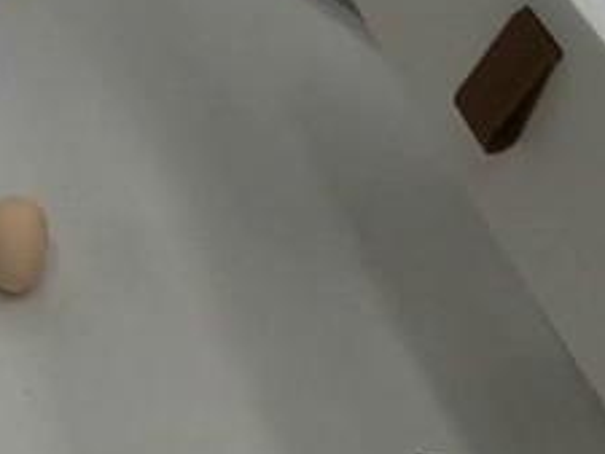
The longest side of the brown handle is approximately 0.033 m.
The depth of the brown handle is 0.290 m.
